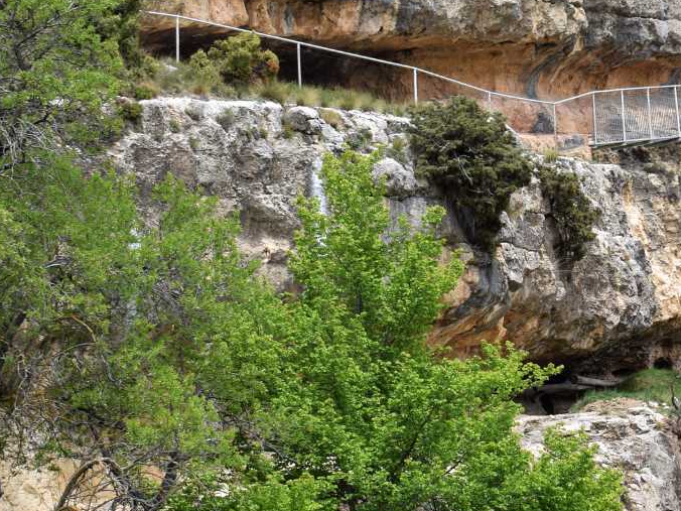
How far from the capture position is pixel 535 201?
126 ft

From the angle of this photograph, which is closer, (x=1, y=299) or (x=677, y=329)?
(x=1, y=299)

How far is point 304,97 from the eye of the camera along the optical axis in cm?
3718

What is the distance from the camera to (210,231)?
2714 cm

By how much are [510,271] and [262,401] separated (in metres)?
12.7

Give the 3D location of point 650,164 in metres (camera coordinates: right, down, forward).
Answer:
(6.99, -2.05, 42.24)

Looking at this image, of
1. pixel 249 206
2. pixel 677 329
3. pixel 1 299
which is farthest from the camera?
pixel 677 329

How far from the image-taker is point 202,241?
2621 cm

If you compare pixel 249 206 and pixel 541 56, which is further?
pixel 541 56

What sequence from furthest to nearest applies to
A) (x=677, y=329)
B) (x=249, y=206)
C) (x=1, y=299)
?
(x=677, y=329)
(x=249, y=206)
(x=1, y=299)

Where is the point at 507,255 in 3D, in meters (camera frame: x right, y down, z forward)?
(3.33, 0.00, 37.48)

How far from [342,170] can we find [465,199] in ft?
30.8

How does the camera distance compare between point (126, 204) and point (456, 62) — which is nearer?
point (126, 204)

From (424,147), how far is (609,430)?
6.83m

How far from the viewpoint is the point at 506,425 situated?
2570 centimetres

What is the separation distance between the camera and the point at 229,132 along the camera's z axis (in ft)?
112

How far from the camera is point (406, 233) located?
27474 mm

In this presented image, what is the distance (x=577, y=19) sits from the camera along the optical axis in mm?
43893

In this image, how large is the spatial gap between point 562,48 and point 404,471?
2116 cm

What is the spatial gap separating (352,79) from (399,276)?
16.9m

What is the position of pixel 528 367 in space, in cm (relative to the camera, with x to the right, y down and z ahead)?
(266, 158, 2655)

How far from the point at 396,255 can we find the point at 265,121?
27.7ft

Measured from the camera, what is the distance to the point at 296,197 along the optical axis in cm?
3395
